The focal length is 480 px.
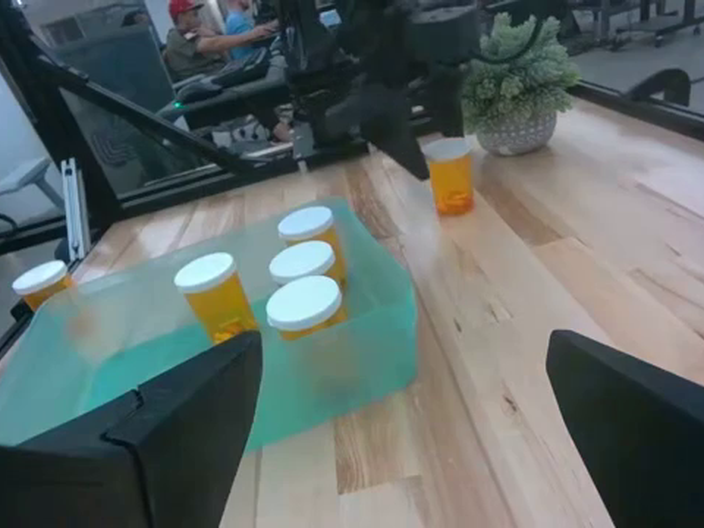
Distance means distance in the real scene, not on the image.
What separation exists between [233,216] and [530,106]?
379 millimetres

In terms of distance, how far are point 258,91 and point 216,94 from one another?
12.1cm

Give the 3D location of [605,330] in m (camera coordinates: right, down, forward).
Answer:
(0.157, 0.041, 0.290)

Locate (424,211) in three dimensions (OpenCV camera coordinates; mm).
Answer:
(76, -54, 495)

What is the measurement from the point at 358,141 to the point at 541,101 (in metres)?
0.282

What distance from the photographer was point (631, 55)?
3.839 m

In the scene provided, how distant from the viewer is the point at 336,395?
0.924 ft

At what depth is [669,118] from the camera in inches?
20.41

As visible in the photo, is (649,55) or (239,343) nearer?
(239,343)

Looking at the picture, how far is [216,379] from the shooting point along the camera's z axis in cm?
8.1

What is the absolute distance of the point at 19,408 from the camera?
0.936ft

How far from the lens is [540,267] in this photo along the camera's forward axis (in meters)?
0.361

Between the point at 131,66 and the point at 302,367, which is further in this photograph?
the point at 131,66

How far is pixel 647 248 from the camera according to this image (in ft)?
1.142

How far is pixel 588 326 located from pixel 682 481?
251 mm

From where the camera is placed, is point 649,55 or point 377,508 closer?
point 377,508

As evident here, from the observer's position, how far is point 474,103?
1.679ft
